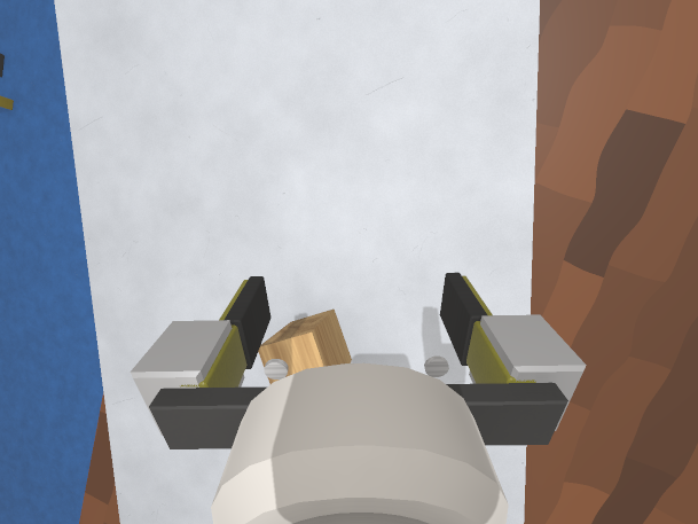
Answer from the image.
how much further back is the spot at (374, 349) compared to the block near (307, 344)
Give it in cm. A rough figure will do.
Approximately 4 centimetres.
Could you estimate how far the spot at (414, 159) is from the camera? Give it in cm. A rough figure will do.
Approximately 18 centimetres.
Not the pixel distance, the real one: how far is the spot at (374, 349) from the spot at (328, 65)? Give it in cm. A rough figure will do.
Approximately 18 centimetres.
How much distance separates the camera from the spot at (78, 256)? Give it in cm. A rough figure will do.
Approximately 141 centimetres.
